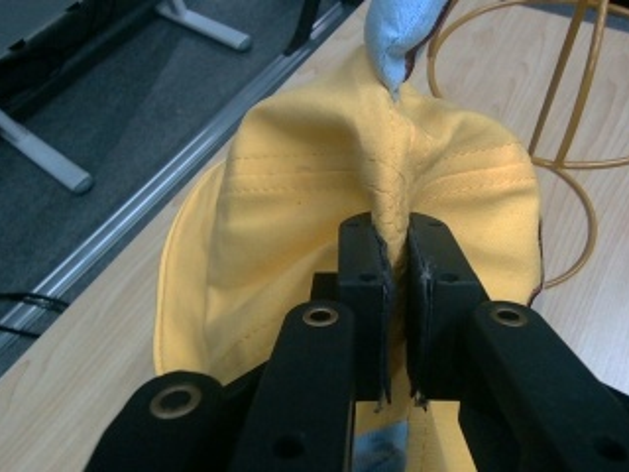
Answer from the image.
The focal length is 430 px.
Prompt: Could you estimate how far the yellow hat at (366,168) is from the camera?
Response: 0.108 meters

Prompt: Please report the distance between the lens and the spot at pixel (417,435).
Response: 0.094 meters

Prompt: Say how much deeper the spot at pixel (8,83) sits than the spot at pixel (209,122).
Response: 0.277 meters

